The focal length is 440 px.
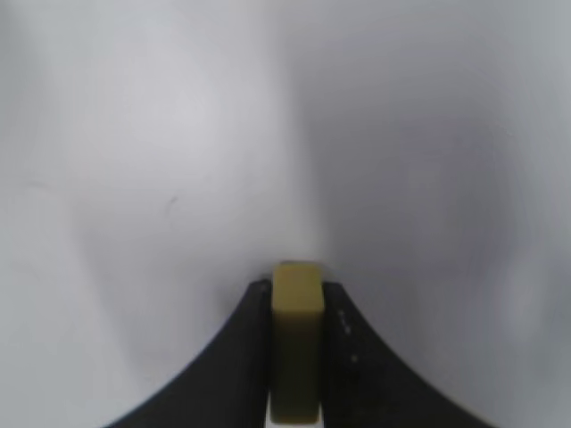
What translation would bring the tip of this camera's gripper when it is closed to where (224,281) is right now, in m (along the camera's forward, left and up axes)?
(0.007, 0.020, 0.008)

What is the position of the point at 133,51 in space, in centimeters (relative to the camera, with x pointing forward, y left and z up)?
(10.9, 3.8, 3.6)

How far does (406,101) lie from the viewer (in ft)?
0.354

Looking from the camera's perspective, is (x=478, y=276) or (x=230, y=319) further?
(x=478, y=276)

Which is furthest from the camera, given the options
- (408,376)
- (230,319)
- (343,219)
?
(343,219)

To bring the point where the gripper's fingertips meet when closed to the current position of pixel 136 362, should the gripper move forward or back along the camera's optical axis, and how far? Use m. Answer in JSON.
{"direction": "forward", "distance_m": 0.019}

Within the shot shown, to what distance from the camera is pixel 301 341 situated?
10.6 cm

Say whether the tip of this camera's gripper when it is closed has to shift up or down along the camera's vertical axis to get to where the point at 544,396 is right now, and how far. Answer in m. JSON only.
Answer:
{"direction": "down", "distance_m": 0.028}

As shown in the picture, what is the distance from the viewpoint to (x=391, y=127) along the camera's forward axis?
0.110 meters

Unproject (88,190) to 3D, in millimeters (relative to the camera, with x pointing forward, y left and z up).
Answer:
(121, 54, 2)

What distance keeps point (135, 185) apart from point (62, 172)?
2.0 centimetres

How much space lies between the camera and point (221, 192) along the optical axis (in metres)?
0.119

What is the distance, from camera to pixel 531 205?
0.114 m

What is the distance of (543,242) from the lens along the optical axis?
0.384ft

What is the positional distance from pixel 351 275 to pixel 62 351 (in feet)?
0.308

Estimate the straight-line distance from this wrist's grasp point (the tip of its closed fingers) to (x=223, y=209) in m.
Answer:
0.035

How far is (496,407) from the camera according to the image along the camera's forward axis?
0.443 ft

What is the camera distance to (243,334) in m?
0.090

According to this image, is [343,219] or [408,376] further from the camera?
[343,219]

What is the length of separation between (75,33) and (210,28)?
3.3 centimetres

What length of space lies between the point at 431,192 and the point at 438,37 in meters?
0.038

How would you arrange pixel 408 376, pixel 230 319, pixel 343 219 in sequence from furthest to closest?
pixel 343 219
pixel 230 319
pixel 408 376

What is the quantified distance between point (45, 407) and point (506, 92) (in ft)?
0.553

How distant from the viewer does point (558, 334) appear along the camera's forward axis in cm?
12.6

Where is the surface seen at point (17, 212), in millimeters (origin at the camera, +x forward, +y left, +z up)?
(125, 76, -4)

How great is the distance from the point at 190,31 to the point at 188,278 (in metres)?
0.068

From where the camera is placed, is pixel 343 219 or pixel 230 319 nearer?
pixel 230 319
